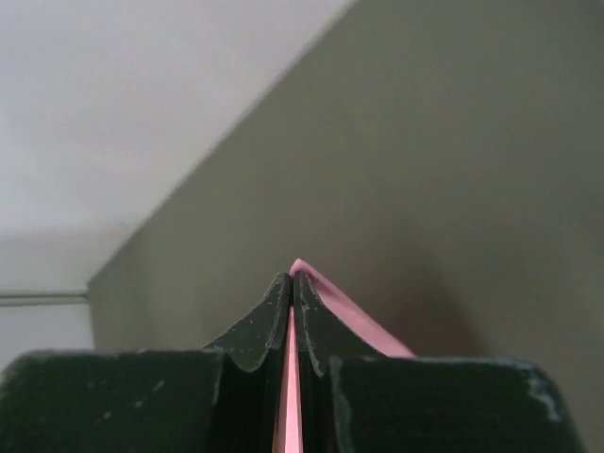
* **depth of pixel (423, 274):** 16 inches
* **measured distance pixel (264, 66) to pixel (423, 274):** 16 inches
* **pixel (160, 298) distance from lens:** 29 inches
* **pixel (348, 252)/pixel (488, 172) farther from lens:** pixel (348, 252)
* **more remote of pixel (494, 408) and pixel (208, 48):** pixel (208, 48)
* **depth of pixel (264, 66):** 23 inches
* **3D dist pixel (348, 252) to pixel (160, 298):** 17 inches
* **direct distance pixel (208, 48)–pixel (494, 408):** 23 inches
